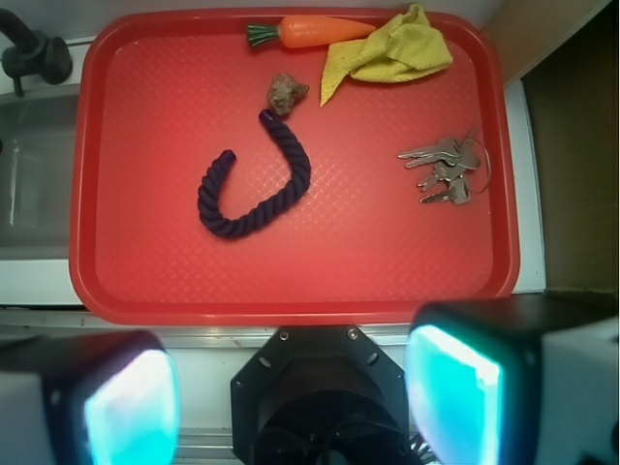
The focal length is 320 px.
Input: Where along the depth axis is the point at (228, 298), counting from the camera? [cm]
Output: approx. 29.3 cm
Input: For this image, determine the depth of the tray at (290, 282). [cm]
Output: approx. 29.6 cm
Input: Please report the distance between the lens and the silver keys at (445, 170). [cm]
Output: approx. 30.3 cm
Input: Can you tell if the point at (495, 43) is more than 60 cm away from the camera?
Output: no
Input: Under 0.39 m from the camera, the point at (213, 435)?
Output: yes
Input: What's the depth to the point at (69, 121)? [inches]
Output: approx. 12.0 in
